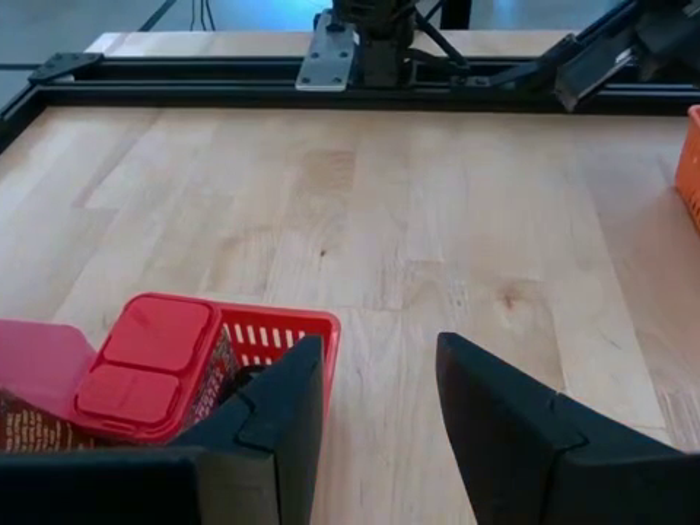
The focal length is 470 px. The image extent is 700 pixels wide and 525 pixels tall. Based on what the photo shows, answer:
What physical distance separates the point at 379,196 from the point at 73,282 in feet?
0.79

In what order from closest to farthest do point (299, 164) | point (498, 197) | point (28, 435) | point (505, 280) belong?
point (28, 435), point (505, 280), point (498, 197), point (299, 164)

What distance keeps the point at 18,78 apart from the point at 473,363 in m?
2.98

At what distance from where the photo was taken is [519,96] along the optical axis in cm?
44.3

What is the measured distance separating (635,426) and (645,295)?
95mm

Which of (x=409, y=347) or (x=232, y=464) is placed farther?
(x=409, y=347)

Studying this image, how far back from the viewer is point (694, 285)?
313 millimetres

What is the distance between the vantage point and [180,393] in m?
0.18

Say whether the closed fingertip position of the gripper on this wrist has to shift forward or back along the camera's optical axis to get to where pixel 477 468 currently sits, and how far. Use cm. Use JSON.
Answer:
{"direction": "back", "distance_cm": 2.6}

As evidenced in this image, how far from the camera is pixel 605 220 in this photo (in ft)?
1.16

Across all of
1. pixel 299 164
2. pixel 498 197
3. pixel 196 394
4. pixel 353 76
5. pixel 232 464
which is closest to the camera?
pixel 232 464

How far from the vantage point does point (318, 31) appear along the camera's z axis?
1.683 feet

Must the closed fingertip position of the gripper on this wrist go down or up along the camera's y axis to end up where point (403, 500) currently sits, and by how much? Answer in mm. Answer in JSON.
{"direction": "down", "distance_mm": 98}

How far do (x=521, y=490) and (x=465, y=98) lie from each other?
0.43m

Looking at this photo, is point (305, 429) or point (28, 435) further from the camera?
point (28, 435)

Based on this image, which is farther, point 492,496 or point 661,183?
point 661,183

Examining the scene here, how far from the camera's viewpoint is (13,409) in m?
0.15

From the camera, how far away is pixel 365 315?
12.04 inches

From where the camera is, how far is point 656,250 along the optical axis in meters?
0.33

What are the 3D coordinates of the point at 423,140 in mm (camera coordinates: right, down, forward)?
(66, -110, 431)

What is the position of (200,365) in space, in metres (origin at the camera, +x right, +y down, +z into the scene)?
(-0.062, 0.043, 0.194)

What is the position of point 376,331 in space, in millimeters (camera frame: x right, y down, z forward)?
(17, 44, 298)

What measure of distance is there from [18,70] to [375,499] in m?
2.98

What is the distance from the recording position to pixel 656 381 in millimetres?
270

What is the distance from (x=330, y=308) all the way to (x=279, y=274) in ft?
0.15

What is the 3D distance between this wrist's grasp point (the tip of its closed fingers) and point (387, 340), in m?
0.19

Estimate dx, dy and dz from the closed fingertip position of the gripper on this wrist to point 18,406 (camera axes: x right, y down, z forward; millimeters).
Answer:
(-120, 29, 46)
